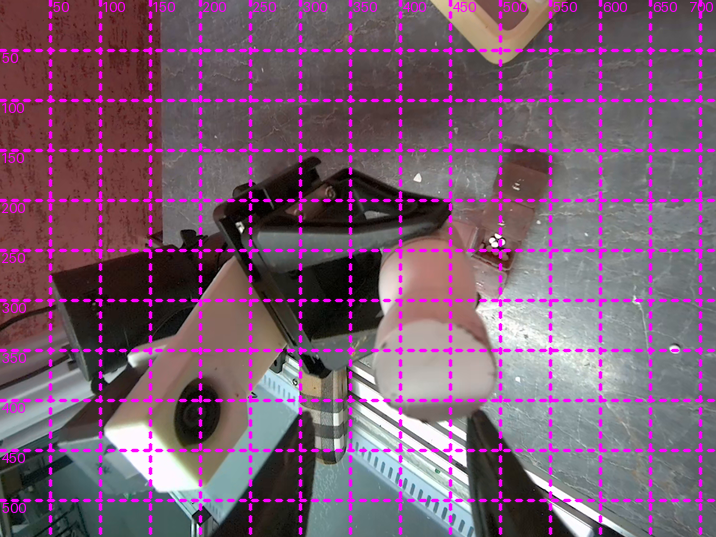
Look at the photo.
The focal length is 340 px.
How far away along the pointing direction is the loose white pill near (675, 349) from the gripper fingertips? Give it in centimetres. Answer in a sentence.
Along where the gripper points, the separation between its tips and the loose white pill near (675, 349) is 13.9 centimetres.
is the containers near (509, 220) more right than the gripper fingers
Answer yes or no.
yes
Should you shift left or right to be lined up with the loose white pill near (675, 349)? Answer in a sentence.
To bring the tool in line with the loose white pill near (675, 349), nudge it right.
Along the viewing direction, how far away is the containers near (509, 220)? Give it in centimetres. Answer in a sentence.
The distance between the lens and the containers near (509, 220) is 29.7 centimetres.
